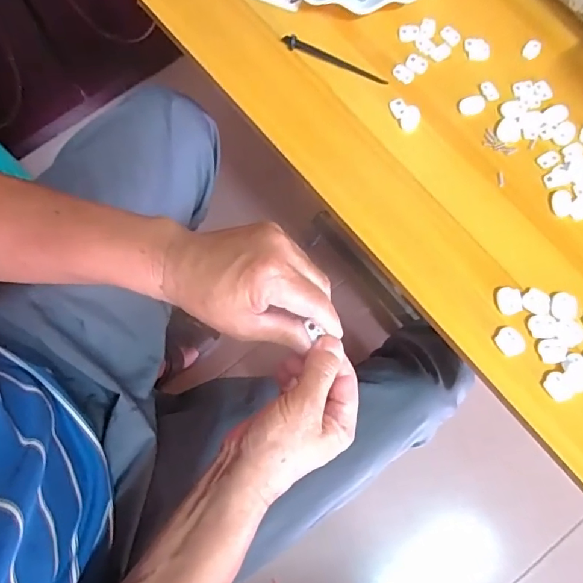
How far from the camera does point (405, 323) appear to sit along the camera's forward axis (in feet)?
2.614

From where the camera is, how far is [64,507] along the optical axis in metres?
0.347

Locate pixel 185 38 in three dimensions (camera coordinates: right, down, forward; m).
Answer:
(-0.099, -0.234, 0.466)

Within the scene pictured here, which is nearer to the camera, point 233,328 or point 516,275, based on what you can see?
point 233,328

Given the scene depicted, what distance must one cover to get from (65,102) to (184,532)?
0.869 meters

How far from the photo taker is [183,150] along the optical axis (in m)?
0.528

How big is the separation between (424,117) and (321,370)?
0.258 metres

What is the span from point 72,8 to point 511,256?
808 mm

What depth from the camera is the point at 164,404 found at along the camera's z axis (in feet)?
1.726

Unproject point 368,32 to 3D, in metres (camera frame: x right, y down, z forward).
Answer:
(0.072, -0.242, 0.469)

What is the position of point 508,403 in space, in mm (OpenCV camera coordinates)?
(174, 90, 374)

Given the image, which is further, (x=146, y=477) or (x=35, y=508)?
(x=146, y=477)

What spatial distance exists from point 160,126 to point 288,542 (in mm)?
431

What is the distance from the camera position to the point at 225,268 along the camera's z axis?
1.033 ft

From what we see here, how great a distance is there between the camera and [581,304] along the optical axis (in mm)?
392

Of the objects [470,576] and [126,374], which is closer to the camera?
[126,374]

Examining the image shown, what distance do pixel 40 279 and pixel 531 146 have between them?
1.396ft

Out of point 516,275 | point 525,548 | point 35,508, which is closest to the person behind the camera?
point 35,508

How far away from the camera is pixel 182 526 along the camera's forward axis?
0.308 m

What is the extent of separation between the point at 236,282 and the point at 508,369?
0.233 m

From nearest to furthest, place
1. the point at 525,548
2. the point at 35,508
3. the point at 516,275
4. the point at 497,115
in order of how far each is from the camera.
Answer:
the point at 35,508 < the point at 516,275 < the point at 497,115 < the point at 525,548

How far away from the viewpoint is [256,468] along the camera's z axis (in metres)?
0.301

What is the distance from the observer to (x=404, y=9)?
1.527ft
